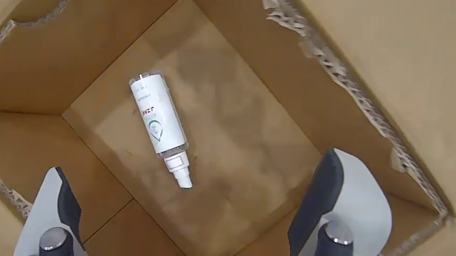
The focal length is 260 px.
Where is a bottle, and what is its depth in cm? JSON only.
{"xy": [160, 122], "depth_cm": 27.5}
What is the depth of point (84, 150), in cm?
30.4
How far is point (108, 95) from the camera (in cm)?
31.2
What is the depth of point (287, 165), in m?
0.31
